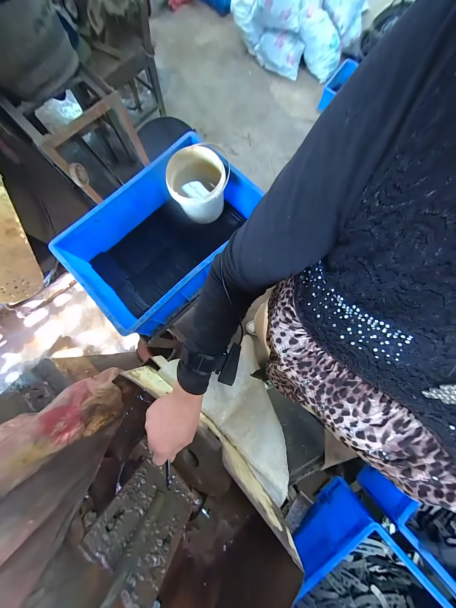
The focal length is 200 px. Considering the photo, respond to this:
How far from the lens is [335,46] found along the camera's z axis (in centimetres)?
174.3

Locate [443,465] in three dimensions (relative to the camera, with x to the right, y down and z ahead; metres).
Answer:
(0.166, 0.125, 0.157)

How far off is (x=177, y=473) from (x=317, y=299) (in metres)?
0.535

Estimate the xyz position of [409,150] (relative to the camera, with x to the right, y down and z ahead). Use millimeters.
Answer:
(93, -79, 105)

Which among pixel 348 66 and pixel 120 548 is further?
pixel 348 66

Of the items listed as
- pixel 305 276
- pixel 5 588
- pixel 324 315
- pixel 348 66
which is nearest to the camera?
pixel 324 315

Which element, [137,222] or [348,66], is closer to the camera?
[137,222]

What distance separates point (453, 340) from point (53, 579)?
0.536 metres

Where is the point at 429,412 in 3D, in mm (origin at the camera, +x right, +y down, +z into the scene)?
(156, 84, 158)

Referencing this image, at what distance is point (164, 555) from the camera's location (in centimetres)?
36.8

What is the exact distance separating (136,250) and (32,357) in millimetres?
1136

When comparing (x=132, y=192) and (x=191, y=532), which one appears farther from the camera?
(x=132, y=192)

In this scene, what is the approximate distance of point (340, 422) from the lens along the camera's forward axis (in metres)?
0.196

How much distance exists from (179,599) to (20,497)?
0.349 meters

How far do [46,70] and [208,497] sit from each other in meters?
1.464

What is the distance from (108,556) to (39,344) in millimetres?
1322

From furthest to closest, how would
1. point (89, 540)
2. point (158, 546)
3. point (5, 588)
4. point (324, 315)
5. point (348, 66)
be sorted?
point (348, 66)
point (158, 546)
point (89, 540)
point (5, 588)
point (324, 315)

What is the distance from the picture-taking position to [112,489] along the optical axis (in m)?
0.518

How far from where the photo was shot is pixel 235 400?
506 mm

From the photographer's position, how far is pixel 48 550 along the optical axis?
285mm

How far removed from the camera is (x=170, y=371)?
0.496m

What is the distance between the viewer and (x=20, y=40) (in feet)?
2.166

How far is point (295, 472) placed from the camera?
914 mm
